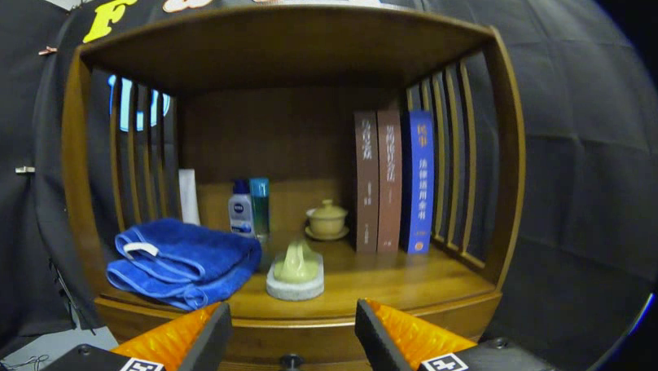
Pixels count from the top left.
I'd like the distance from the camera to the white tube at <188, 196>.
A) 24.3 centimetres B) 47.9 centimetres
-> B
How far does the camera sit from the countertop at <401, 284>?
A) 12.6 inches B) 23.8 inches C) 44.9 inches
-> A
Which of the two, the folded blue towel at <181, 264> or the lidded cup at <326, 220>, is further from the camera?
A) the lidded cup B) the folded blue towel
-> A
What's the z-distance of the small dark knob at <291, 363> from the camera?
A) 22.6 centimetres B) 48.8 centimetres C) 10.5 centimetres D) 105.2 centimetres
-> A
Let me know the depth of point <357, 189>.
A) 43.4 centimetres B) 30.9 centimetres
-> A
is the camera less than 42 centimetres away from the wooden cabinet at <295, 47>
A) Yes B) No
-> A
